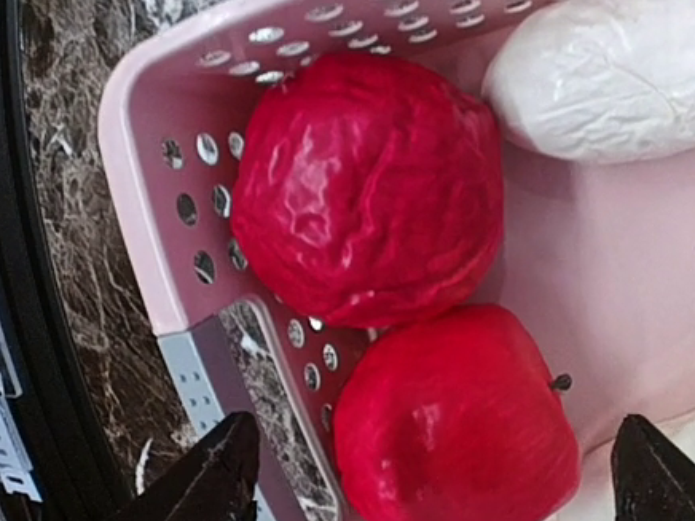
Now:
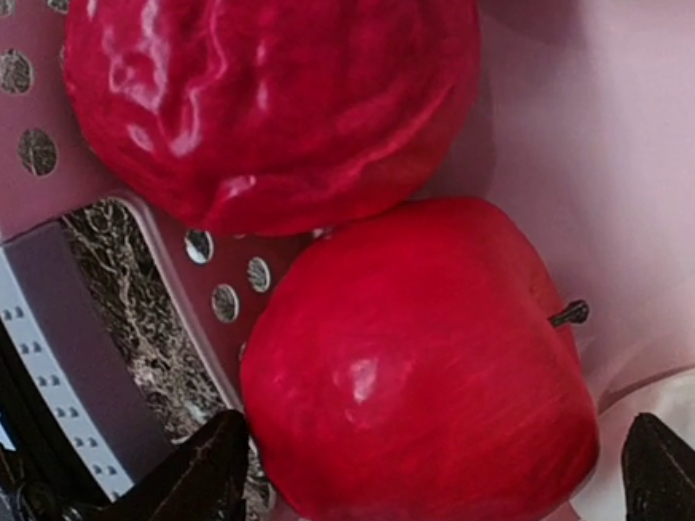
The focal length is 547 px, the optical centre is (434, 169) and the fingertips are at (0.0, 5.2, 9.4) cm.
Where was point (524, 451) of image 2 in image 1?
[534, 461]
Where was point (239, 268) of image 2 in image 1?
[319, 351]
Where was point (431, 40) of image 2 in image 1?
[482, 216]
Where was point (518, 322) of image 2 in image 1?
[528, 381]
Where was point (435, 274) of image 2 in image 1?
[469, 353]
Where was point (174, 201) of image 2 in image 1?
[312, 303]
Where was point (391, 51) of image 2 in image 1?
[461, 224]
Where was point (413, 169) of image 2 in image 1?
[463, 292]
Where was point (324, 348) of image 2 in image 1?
[405, 398]
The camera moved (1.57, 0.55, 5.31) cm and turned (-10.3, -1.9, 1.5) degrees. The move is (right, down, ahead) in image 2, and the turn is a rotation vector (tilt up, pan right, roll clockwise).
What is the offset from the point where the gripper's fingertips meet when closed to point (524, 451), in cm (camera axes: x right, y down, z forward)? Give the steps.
Match in image 1: (534, 461)
Lens distortion: too large to triangulate
Depth ≈ 7.9 cm
Right of the camera ≈ 1.4 cm
Down from the camera ≈ 4.5 cm
From the fingertips = (right, down, depth) − fingertips = (1.4, 4.5, 7.9) − (0.0, 5.2, 9.4) = (1.4, -0.7, -1.5) cm
Between the fingers? maybe
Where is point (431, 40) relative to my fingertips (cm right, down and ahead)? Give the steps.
Match in image 1: (482, 216)
Lens distortion: small
Corrected for the turn = (482, 216) rotated by (10.3, 1.9, -1.5) degrees = (500, 116)
Parallax in y = 116 − 40 = 76 px
Pixels from centre = 116 − 169 = -53 px
Depth = (focal length × move down − pixels from centre × move ahead) / parallax = (547 × 0.55 − (-53) × 5.31) / 76 = (300.85 − (-281.43)) / 76 = 582.28 / 76 = 7.7 cm
Right of the camera = (x − centre x) × depth / focal length = (431 − 434) × 7.7 / 547 = 0.0 cm
Down from the camera = (y − centre y) × depth / focal length = (40 − 169) × 7.7 / 547 = -1.8 cm
From the fingertips = (right, down, depth) − fingertips = (0.0, -1.8, 7.7) − (0.0, 5.2, 9.4) = (0.0, -7.0, -1.7) cm
Between the fingers? no
